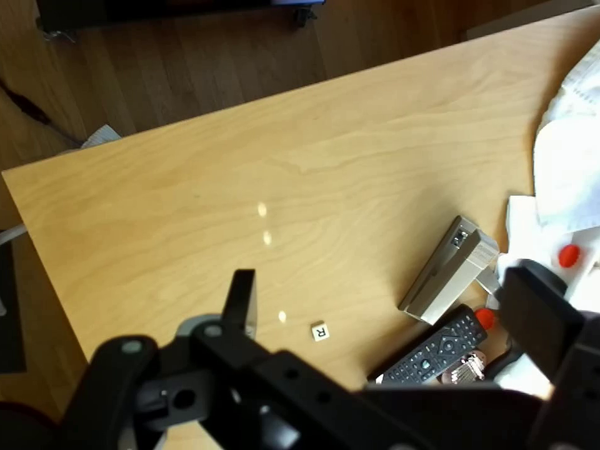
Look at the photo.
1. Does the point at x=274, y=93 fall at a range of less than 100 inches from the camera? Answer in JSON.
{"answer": true}
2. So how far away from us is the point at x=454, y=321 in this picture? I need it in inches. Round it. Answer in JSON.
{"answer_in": 23}
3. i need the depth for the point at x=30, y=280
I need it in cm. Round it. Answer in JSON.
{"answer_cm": 121}
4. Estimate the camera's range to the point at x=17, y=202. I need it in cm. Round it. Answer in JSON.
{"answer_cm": 47}
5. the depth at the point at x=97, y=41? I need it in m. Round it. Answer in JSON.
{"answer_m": 1.13}
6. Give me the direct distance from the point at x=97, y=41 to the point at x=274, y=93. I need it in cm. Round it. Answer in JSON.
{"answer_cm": 46}
